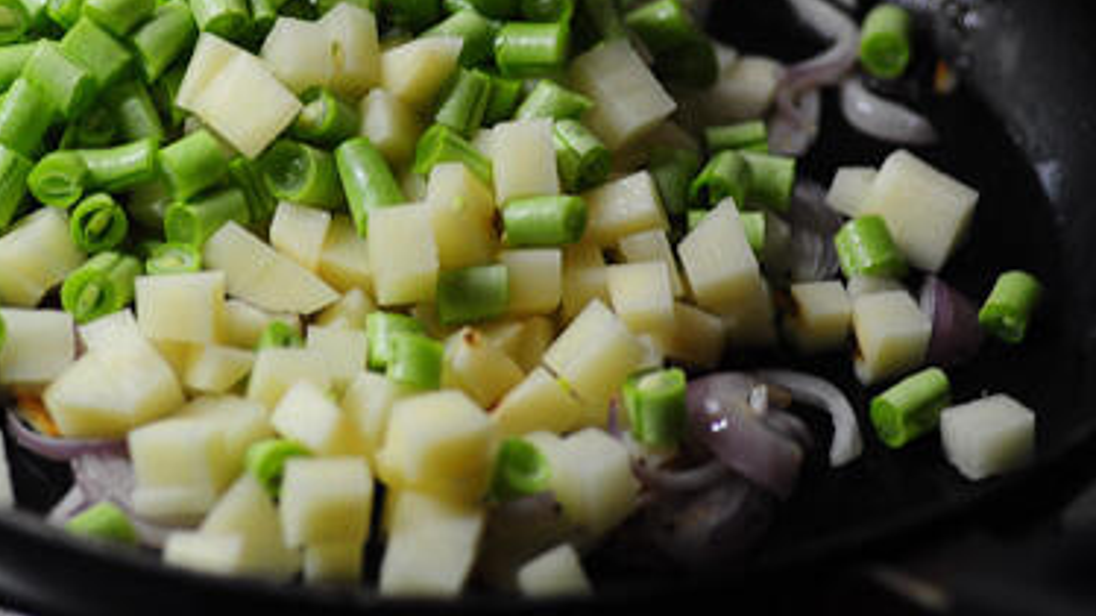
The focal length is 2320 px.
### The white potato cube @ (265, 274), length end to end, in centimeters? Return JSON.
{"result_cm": 1.8}

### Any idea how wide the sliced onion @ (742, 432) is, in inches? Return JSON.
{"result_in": 0.4}

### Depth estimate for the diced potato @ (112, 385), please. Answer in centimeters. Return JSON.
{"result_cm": 30.7}

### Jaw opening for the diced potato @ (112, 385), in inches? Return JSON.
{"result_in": 0.6}

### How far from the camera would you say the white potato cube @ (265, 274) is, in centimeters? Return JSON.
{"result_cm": 32.1}

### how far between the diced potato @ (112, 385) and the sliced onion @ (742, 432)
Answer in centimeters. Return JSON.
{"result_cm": 8.5}

